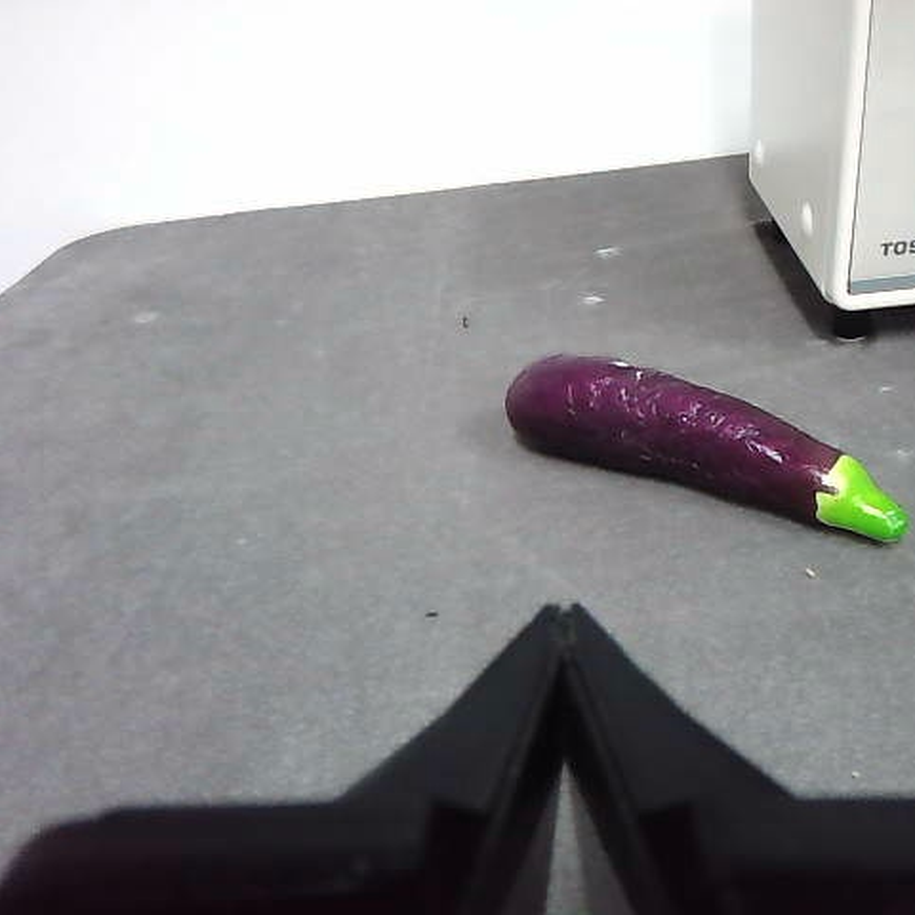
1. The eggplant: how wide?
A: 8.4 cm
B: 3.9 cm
B
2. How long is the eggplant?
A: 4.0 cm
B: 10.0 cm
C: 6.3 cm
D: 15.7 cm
D
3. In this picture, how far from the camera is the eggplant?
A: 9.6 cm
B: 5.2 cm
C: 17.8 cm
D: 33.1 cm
D
